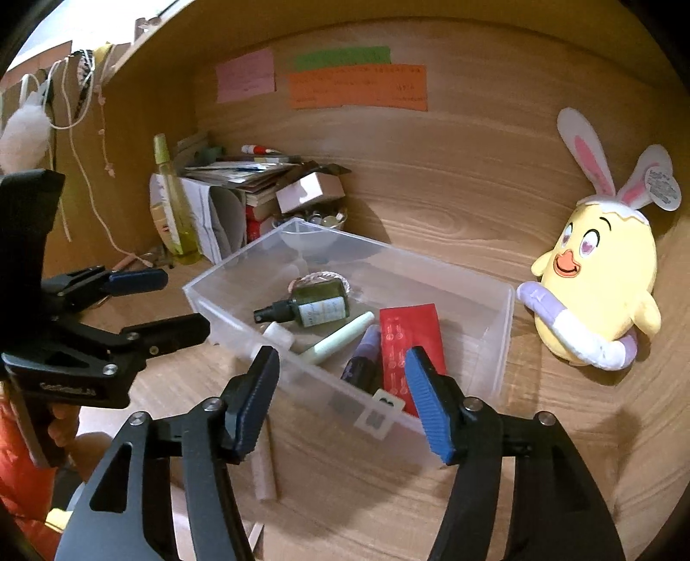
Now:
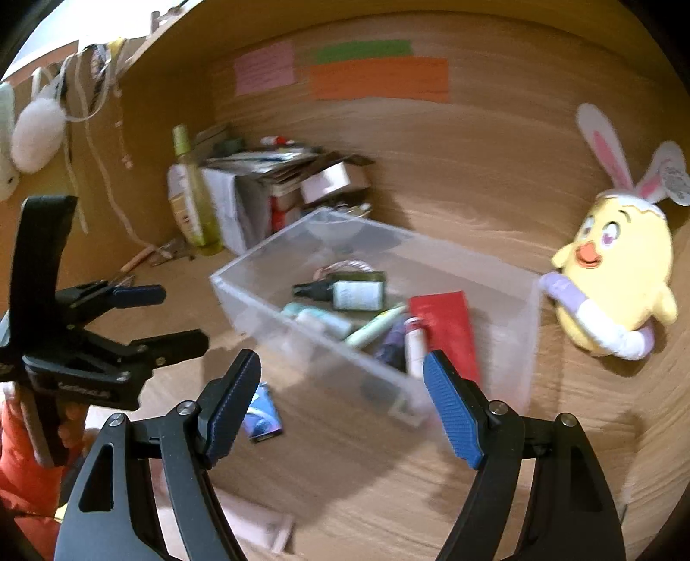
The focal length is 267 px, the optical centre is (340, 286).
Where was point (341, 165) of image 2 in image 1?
[316, 174]
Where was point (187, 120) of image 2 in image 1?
[168, 129]
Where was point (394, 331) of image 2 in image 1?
[363, 343]
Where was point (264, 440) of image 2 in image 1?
hidden
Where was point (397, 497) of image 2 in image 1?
[364, 509]
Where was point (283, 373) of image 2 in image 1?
hidden
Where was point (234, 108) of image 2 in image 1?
[215, 116]
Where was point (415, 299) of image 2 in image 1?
[385, 311]
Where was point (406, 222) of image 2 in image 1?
[380, 231]
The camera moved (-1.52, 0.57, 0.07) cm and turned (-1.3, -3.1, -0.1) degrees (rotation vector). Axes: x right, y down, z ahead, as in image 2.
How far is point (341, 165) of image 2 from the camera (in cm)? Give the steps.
Same point in image 1: (316, 174)
Lens distortion: too large to triangulate
Estimated depth ~ 32.0 cm
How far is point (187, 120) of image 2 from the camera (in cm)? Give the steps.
Same point in image 1: (168, 129)
Lens distortion: too large to triangulate
Estimated depth ~ 39.1 cm
